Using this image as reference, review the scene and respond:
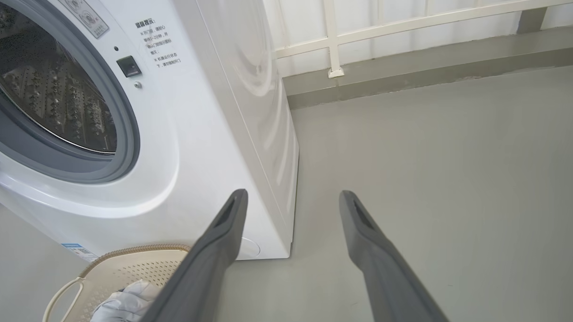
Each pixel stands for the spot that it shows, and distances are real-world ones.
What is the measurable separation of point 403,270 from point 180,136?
0.302 meters

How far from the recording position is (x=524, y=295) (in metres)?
0.353

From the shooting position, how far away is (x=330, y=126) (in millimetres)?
875

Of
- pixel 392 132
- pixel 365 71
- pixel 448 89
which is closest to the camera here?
pixel 392 132

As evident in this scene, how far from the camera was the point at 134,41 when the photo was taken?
230 millimetres

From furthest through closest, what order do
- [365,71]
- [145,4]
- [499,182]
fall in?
[365,71] → [499,182] → [145,4]

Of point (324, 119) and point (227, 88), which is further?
point (324, 119)

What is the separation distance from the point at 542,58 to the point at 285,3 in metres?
0.992

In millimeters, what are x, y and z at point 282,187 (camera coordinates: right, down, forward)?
(-7, 59, 510)

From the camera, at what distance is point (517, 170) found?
530mm

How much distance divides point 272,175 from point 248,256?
7.35 inches

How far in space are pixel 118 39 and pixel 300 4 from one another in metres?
0.873

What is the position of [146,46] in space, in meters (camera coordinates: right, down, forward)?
(-0.142, -0.117, 0.233)

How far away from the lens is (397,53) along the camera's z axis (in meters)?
1.088

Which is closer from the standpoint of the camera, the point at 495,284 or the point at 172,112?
the point at 172,112

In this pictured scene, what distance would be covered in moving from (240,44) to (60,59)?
46.0cm

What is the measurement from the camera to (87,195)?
1.407ft

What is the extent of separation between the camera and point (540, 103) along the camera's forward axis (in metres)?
0.681

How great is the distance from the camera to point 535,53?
812 millimetres

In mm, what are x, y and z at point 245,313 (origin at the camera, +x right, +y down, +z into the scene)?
(-77, 292, 446)

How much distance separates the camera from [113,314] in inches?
15.04

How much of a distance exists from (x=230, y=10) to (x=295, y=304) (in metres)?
0.504

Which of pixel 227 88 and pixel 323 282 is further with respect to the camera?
pixel 323 282
